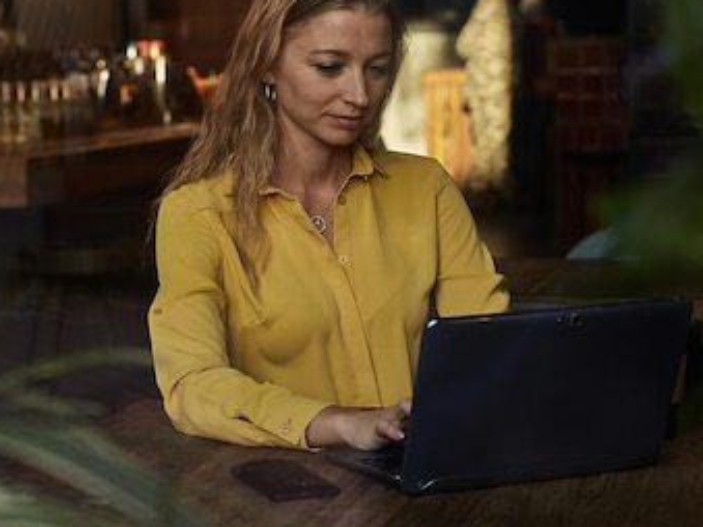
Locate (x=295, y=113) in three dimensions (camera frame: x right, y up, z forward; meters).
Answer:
(-0.08, 0.21, 2.73)

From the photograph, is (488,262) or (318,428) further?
(488,262)

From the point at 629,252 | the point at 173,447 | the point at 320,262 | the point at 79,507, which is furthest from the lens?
the point at 320,262

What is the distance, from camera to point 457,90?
7.00 metres

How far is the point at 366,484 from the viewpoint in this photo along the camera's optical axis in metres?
2.14

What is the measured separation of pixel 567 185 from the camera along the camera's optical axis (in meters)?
6.93

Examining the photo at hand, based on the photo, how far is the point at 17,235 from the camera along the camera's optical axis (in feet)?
20.7

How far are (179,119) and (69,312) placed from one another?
162cm

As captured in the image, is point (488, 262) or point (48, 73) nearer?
point (488, 262)

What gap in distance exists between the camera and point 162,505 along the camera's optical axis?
3.44 ft

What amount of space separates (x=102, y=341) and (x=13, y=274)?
0.79m

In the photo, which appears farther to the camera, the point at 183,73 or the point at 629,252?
the point at 183,73

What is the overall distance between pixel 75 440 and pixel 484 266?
1908 millimetres

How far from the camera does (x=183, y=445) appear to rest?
223 cm

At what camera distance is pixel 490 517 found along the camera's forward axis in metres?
1.97

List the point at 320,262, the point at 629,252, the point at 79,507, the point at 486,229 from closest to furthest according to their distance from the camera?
the point at 629,252
the point at 79,507
the point at 320,262
the point at 486,229

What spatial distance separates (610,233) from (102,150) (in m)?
6.39

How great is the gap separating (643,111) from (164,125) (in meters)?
1.81

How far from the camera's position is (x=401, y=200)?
2.82 m

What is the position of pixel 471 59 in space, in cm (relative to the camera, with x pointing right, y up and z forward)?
(44, 74, 696)

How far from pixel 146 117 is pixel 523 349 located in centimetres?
533

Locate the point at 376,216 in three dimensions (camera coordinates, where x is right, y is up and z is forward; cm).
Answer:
(4, 7, 278)

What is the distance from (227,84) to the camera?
9.16 ft
